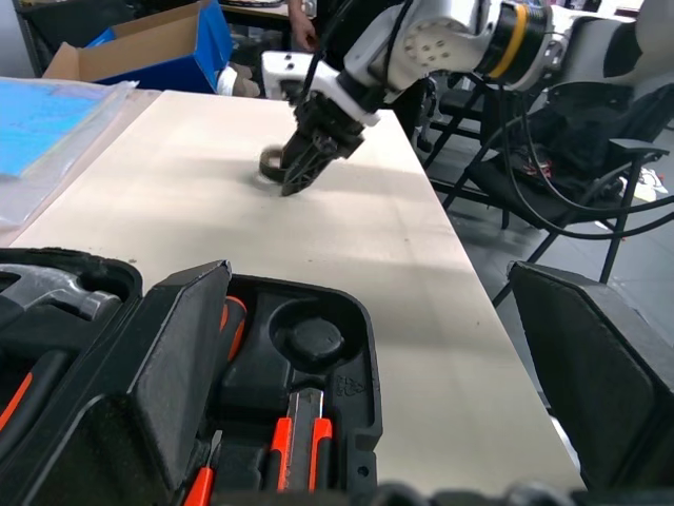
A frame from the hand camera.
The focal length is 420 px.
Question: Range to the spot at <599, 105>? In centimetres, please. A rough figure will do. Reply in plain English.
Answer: Measured from the camera, the spot at <599, 105> is 30cm away.

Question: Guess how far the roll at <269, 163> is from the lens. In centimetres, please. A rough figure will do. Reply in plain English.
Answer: The depth of the roll at <269, 163> is 44cm.

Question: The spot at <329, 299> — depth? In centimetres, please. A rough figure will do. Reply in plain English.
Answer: From where the picture was taken, the spot at <329, 299> is about 27cm away.

